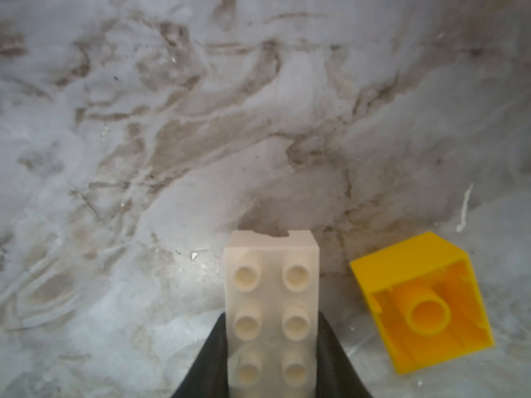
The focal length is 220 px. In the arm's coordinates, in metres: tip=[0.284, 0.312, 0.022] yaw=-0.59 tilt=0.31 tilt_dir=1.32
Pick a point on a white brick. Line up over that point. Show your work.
White brick: pixel (271, 310)
Where the gripper would land: (274, 325)
Error right in the picture ≈ 0.001 m
Error up in the picture ≈ 0.019 m
Picture right, in the arm's axes = (cos(yaw), sin(yaw)) = (cos(-0.59), sin(-0.59)) = (0.831, -0.556)
Picture up, in the arm's axes = (-sin(yaw), cos(yaw)) = (0.556, 0.831)
Move = error right × picture right + error up × picture up = 0.001 × (0.831, -0.556) + 0.019 × (0.556, 0.831) = (0.011, 0.015) m
Goal = tip + move = (0.284, 0.312) + (0.011, 0.015) = (0.295, 0.327) m
Distance to move = √(0.011² + 0.015²) = 0.019 m
Lined up before the move (within 0.02 m)? 0.019 < 0.02, so yes
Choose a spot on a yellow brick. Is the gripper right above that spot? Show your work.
Yellow brick: pixel (424, 302)
Where the gripper would land: (274, 325)
Error right in the picture ≈ 0.052 m
Error up in the picture ≈ 0.021 m
Picture right, in the arm's axes = (cos(yaw), sin(yaw)) = (cos(-0.59), sin(-0.59)) = (0.831, -0.556)
Picture up, in the arm's axes = (-sin(yaw), cos(yaw)) = (0.556, 0.831)
Move = error right × picture right + error up × picture up = 0.052 × (0.831, -0.556) + 0.021 × (0.556, 0.831) = (0.055, -0.011) m
Goal = tip + move = (0.284, 0.312) + (0.055, -0.011) = (0.339, 0.301) m
Distance to move = √(0.055² + (-0.011)²) = 0.056 m
Lined up (within 0.02 m)? 0.056 ≥ 0.02, so no
